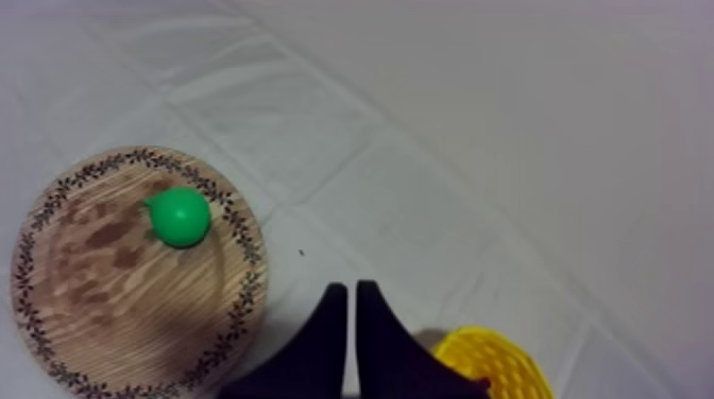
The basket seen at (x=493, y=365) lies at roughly 42.2 centimeters from the camera.
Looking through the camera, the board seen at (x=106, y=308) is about 36.0 centimeters away.
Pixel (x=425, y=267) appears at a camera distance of 50.6 centimeters.
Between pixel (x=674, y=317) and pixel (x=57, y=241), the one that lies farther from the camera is pixel (x=674, y=317).
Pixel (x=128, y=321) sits 36.3 centimeters from the camera.
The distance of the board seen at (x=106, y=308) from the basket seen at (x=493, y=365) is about 42.5 centimeters.
